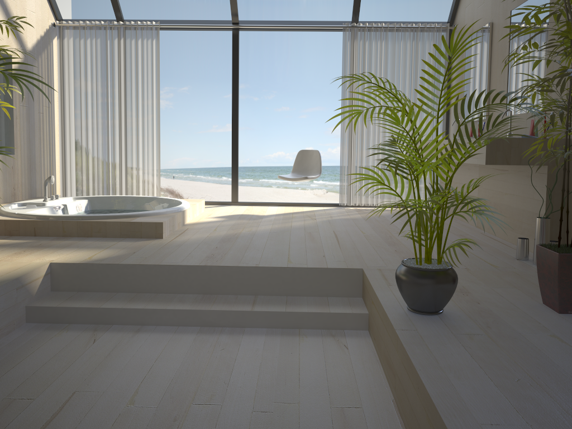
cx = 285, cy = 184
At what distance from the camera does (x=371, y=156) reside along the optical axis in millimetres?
5716

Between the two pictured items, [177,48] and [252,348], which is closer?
[252,348]

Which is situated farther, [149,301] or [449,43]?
[449,43]

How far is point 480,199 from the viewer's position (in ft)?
6.73

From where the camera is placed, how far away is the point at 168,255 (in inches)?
124

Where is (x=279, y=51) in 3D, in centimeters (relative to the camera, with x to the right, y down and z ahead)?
(-21, -428, 1584)

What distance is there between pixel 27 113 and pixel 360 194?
3.70 metres

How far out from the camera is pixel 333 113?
1587 centimetres

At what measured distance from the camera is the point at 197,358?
88.2 inches

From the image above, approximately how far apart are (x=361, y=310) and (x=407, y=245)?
3.51ft

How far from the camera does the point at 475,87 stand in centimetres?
483

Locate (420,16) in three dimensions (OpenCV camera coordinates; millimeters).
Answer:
(4122, -5144, 15109)

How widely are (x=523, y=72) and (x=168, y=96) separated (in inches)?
506

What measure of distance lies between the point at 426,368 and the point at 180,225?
3.00m

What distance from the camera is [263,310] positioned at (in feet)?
8.63

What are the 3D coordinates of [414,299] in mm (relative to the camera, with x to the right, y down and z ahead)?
(531, 474, 2039)

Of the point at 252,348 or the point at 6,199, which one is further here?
the point at 6,199

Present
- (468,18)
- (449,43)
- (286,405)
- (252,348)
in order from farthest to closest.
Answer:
(449,43)
(468,18)
(252,348)
(286,405)

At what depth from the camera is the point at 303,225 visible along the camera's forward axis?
14.5 feet

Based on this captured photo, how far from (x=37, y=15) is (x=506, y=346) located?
550 centimetres

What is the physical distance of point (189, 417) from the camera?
1.75m

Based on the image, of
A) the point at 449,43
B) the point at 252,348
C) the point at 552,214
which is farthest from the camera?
the point at 449,43

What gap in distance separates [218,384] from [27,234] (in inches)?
96.4
